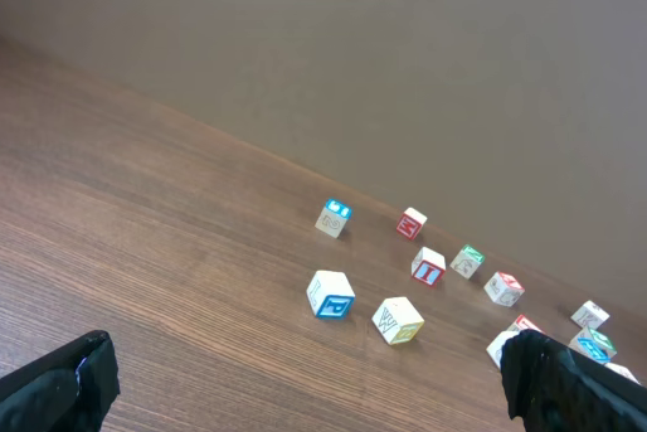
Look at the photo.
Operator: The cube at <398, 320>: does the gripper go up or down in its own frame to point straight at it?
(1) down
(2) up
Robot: (1) down
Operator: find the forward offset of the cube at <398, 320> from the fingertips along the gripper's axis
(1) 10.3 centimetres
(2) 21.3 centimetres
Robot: (2) 21.3 centimetres
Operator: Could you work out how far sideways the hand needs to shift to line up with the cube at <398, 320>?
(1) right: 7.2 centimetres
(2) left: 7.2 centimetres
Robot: (1) right: 7.2 centimetres
